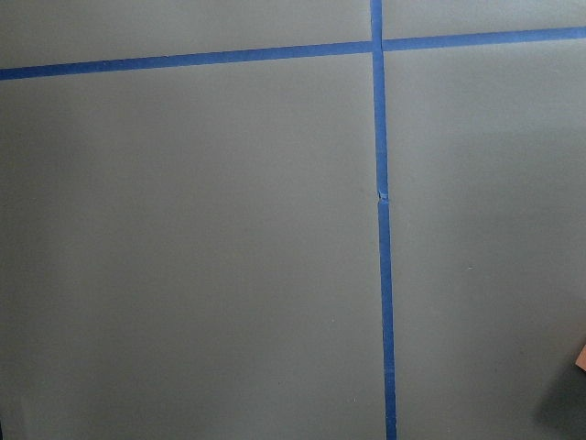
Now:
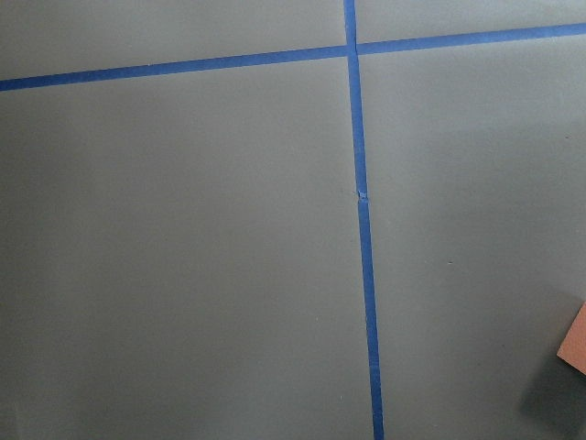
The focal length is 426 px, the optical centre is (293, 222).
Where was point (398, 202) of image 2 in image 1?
[420, 204]
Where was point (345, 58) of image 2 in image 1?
[370, 54]
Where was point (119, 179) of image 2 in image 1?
[133, 173]
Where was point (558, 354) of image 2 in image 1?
[577, 362]
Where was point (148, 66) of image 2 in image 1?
[166, 57]
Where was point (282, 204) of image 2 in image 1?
[300, 204]
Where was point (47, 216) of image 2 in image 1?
[58, 210]
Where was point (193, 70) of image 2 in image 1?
[212, 62]
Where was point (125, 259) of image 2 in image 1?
[138, 256]
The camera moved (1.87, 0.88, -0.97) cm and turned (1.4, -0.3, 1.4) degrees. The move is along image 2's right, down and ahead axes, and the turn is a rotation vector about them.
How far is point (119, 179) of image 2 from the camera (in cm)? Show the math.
Match in image 1: (133, 173)
Lens distortion: small
Corrected for the turn = (133, 173) rotated by (-1.4, 0.3, -1.4) degrees = (135, 187)
Parallax in x = 135 − 119 = 16 px
Pixels from centre = 135 − 293 = -158 px
Depth = (focal length × move right − pixels from centre × move ahead) / parallax = (426 × 1.87 − (-158) × (-0.97)) / 16 = (796.62 − 153.26) / 16 = 643.36 / 16 = 40.2 cm
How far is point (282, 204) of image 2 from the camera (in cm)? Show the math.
Match in image 1: (300, 204)
Lens distortion: small
Corrected for the turn = (300, 204) rotated by (-1.4, 0.3, -1.4) degrees = (302, 214)
Parallax in x = 302 − 282 = 20 px
Pixels from centre = 302 − 293 = 9 px
Depth = (focal length × move right − pixels from centre × move ahead) / parallax = (426 × 1.87 − 9 × (-0.97)) / 20 = (796.62 − (-8.73)) / 20 = 805.35 / 20 = 40.3 cm
